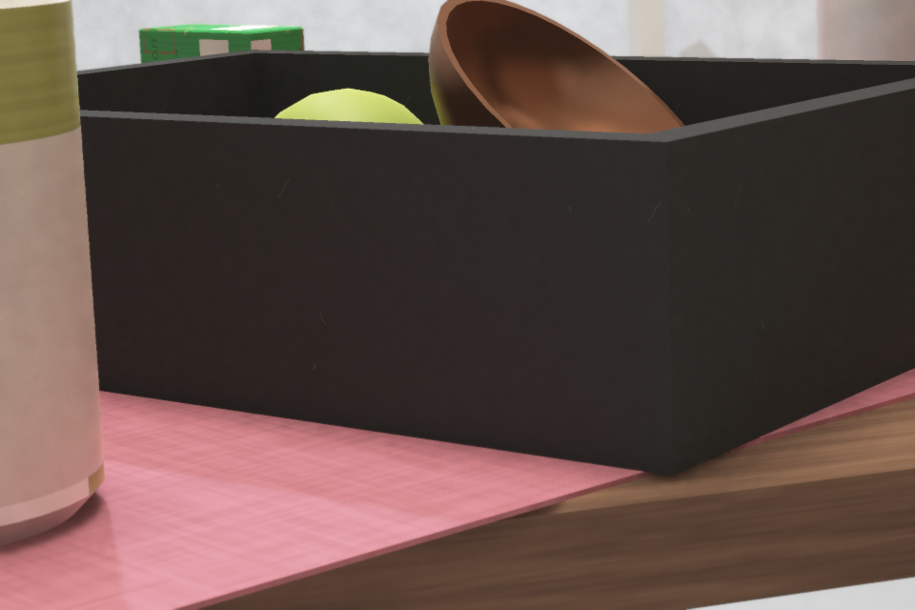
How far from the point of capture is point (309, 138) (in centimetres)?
53.9

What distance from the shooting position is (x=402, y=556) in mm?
469

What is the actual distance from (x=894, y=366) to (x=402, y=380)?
13.6cm

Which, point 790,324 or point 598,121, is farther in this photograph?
point 598,121

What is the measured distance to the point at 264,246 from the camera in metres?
0.554

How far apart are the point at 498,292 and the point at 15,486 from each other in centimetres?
12.4

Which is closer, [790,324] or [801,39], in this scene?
[790,324]

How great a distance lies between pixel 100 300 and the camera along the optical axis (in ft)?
1.948

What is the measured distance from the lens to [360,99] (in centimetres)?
68.8

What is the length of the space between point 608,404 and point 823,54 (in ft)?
0.956

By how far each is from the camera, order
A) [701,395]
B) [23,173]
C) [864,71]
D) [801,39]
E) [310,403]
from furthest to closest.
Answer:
[801,39] > [864,71] > [310,403] > [701,395] > [23,173]

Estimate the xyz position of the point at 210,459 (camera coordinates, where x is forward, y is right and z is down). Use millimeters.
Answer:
(522, -59, 37)

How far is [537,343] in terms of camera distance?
50.9 centimetres

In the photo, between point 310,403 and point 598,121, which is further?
point 598,121

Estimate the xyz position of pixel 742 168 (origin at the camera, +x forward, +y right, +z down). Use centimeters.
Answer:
(50.6, 6.6, -3.1)

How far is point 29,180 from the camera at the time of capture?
1.469 feet

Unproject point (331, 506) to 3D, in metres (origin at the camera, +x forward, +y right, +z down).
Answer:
(0.478, -0.027, 0.044)

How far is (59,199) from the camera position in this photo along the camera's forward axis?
45.7 cm

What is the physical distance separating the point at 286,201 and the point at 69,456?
109 millimetres

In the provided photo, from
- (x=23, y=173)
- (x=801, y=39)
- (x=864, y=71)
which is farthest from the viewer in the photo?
(x=801, y=39)

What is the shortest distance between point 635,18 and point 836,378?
3.277 m

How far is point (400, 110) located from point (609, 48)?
3.460m

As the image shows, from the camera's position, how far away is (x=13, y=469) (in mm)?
451
